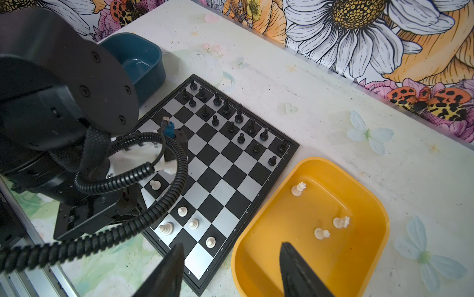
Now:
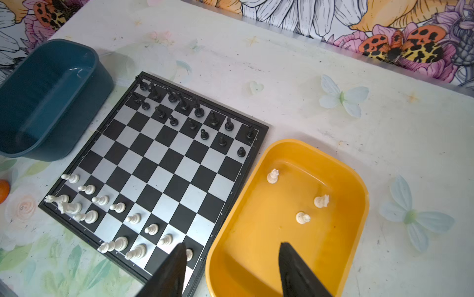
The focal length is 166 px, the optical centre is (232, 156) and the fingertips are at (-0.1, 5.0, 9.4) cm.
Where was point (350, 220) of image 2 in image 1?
[368, 245]
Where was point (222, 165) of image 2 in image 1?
[252, 169]
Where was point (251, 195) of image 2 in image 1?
[275, 202]
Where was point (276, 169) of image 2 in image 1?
[304, 183]
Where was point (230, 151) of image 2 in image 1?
[262, 158]
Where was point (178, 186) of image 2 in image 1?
[211, 179]
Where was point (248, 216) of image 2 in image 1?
[270, 221]
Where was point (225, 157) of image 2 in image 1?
[256, 162]
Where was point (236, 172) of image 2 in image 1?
[265, 178]
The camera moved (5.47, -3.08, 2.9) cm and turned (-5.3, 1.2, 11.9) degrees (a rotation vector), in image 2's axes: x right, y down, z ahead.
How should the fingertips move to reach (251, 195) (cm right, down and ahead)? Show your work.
Match in image 1: (275, 202)
Lens distortion: small
With the camera's turn undone = (275, 202) rotated by (5.3, -1.2, -11.9) degrees = (277, 177)
Disparity in x = 277 - 251 = 26 px
Pixels from centre = 277 - 232 = 45 px
Depth = (focal length × move right - pixels from centre × move ahead) / disparity = (166 × 5.47 - 45 × 2.9) / 26 = (908.02 - 130.5) / 26 = 777.52 / 26 = 29.9 cm
Right of the camera ≈ 3.4 cm
Down from the camera ≈ 6.5 cm
From the fingertips = (right, down, depth) - fingertips = (3.4, 6.5, 29.9) - (-0.1, 5.0, 9.4) = (3.5, 1.5, 20.5) cm
Would the fingertips close on that exact spot? no
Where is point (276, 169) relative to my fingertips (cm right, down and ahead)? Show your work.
Match in image 1: (304, 183)
Lens distortion: small
With the camera's turn undone = (304, 183) rotated by (5.3, -1.2, -11.9) degrees = (302, 153)
Disparity in x = 302 - 276 = 26 px
Pixels from centre = 302 - 232 = 70 px
Depth = (focal length × move right - pixels from centre × move ahead) / disparity = (166 × 5.47 - 70 × 2.9) / 26 = (908.02 - 203) / 26 = 705.02 / 26 = 27.1 cm
Right of the camera ≈ 7.3 cm
Down from the camera ≈ 2.0 cm
From the fingertips = (right, down, depth) - fingertips = (7.3, 2.0, 27.1) - (-0.1, 5.0, 9.4) = (7.4, -3.0, 17.7) cm
Would the fingertips close on that exact spot? no
